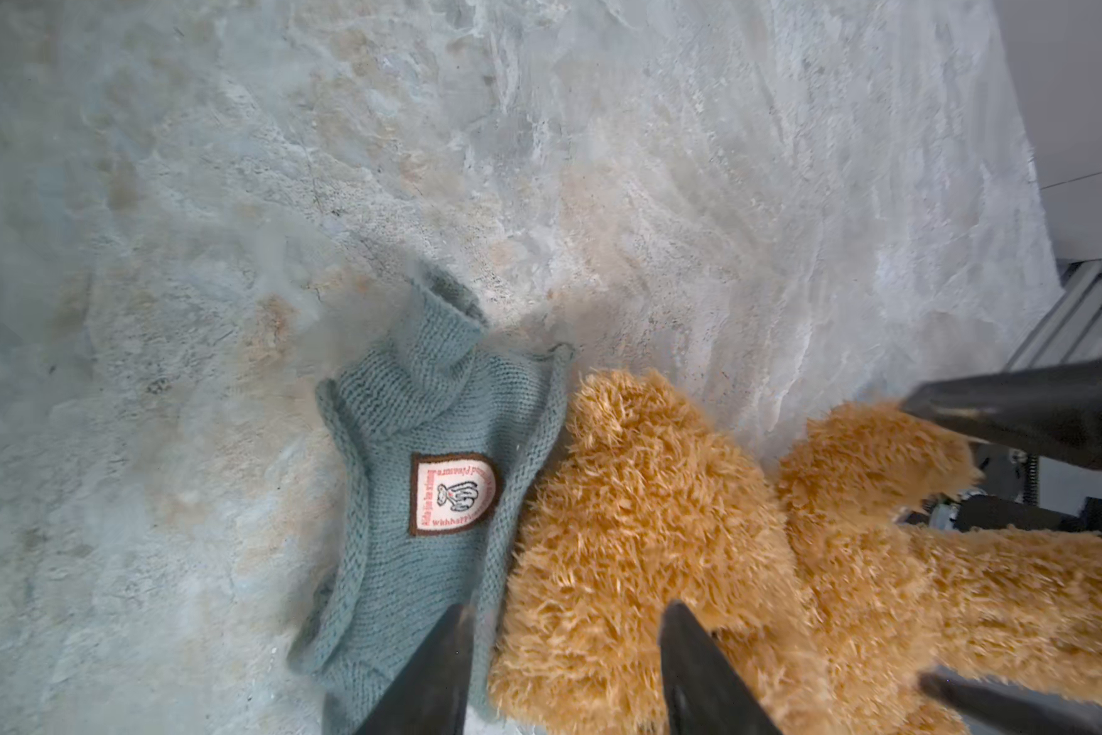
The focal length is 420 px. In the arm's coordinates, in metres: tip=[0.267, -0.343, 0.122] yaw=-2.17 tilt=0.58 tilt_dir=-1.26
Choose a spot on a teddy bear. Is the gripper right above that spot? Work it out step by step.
Teddy bear: at (834, 600)
Going straight down, the gripper lands at: (491, 525)
Error right in the image ≈ 0.138 m
Error up in the image ≈ -0.037 m
Image right, in the arm's axes = (cos(yaw), sin(yaw)) = (cos(-2.17), sin(-2.17)) = (-0.564, -0.826)
Image up, in the arm's axes = (-sin(yaw), cos(yaw)) = (0.826, -0.564)
Move = error right · image right + error up · image up = 0.138 · (-0.564, -0.826) + (-0.037) · (0.826, -0.564) = (-0.108, -0.093) m
New position = tip + move = (0.267, -0.343) + (-0.108, -0.093) = (0.159, -0.436) m
Distance to move = √((-0.108)² + (-0.093)²) = 0.143 m
Lined up (within 0.02 m)? 0.143 ≥ 0.02, so no
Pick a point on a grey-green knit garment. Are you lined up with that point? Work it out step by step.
Grey-green knit garment: at (437, 398)
Going straight down, the gripper lands at: (491, 525)
Error right in the image ≈ -0.019 m
Error up in the image ≈ 0.045 m
Image right, in the arm's axes = (cos(yaw), sin(yaw)) = (cos(-2.17), sin(-2.17)) = (-0.564, -0.826)
Image up, in the arm's axes = (-sin(yaw), cos(yaw)) = (0.826, -0.564)
Move = error right · image right + error up · image up = -0.019 · (-0.564, -0.826) + 0.045 · (0.826, -0.564) = (0.048, -0.010) m
New position = tip + move = (0.267, -0.343) + (0.048, -0.010) = (0.315, -0.353) m
Distance to move = √(0.048² + (-0.010)²) = 0.049 m
Lined up (within 0.02 m)? 0.049 ≥ 0.02, so no
